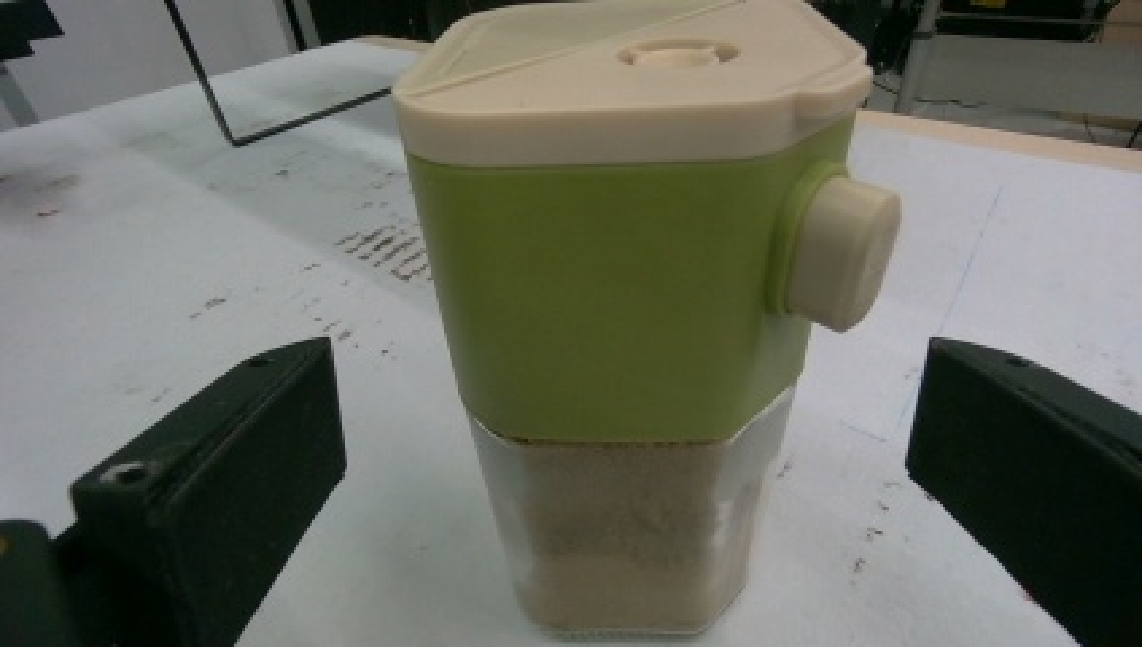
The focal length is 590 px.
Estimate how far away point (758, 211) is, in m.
0.069
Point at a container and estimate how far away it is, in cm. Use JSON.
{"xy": [653, 222], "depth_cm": 6.9}
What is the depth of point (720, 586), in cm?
12.7
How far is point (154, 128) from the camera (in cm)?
46.9
